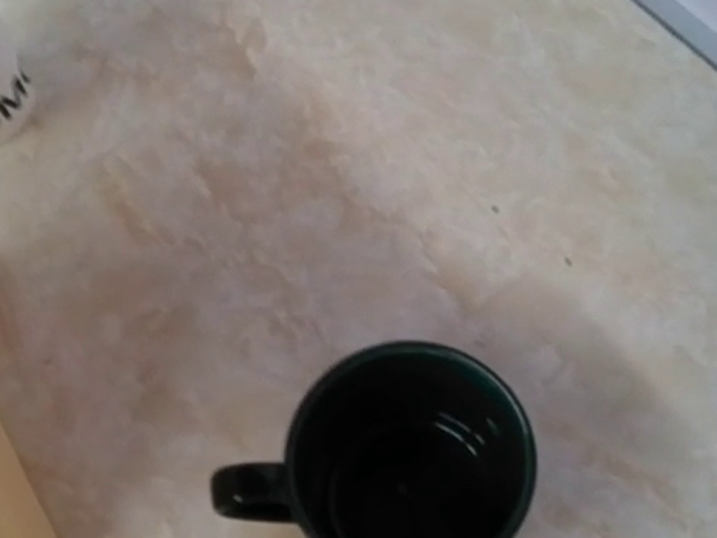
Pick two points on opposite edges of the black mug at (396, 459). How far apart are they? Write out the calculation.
Real size ≈ 8.8 cm
Endpoints: (296, 412), (523, 519)
Apparent size = sqrt((523 - 296)^2 + (519 - 412)^2) = 251 px
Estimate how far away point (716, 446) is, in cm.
33.7
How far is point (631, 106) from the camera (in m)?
0.415
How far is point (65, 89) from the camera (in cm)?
47.3
